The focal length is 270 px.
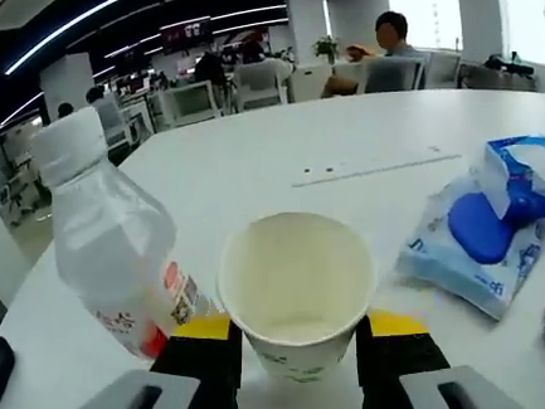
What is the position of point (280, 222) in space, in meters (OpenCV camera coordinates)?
(0.003, 0.008, 0.117)

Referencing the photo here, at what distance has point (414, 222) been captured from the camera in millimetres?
258

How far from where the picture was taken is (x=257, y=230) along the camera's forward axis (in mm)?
115

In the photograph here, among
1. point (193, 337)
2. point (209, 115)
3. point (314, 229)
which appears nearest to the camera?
point (193, 337)

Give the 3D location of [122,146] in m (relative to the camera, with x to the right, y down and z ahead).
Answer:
(-1.695, -0.603, 2.582)

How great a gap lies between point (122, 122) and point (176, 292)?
3.02 meters

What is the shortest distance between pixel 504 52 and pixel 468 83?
56.8 cm

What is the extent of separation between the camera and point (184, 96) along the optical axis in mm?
2435

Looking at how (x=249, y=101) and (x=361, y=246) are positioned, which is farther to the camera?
(x=249, y=101)

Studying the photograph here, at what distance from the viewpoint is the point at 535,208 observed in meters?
0.17

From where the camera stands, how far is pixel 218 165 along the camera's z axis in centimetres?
49.7

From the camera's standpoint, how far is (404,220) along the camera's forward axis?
264 mm

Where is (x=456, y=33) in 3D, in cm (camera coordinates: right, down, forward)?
(217.0, -208.0, 213.5)

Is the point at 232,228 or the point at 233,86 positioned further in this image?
the point at 233,86

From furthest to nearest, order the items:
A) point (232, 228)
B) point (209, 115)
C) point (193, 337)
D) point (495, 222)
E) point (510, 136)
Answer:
point (209, 115) > point (510, 136) > point (232, 228) > point (495, 222) > point (193, 337)

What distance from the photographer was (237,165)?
1.577 ft

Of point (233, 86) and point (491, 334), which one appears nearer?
point (491, 334)

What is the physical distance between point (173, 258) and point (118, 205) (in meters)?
0.03

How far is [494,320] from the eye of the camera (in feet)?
0.45

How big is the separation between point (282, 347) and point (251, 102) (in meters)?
2.86

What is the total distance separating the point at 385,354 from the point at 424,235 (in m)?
0.16

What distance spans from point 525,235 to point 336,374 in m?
0.23

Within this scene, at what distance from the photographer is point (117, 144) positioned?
2.53 metres
